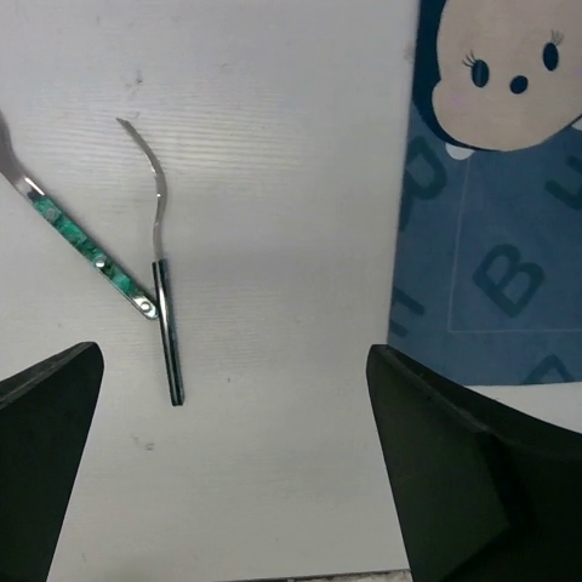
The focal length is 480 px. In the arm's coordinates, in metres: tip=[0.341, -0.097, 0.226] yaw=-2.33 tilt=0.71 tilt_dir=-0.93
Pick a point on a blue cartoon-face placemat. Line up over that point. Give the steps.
Blue cartoon-face placemat: pixel (519, 267)
Going straight down, the gripper lands at: (204, 268)
Gap right in the image ≈ 0.248 m
Gap up in the image ≈ 0.000 m
Image right, in the arm's axes = (cos(yaw), sin(yaw)) = (cos(-2.33), sin(-2.33)) = (-0.688, -0.725)
Image up, in the arm's axes = (-sin(yaw), cos(yaw)) = (0.725, -0.688)
Move = gap right × image right + gap up × image up = 0.248 × (-0.688, -0.725) + 0.000 × (0.725, -0.688) = (-0.171, -0.180) m
Target = tip + move = (0.341, -0.097) + (-0.171, -0.180) = (0.170, -0.277) m
Length of the move = √((-0.171)² + (-0.180)²) = 0.248 m
Already lined up (within 0.02 m)? 0.248 ≥ 0.02, so no
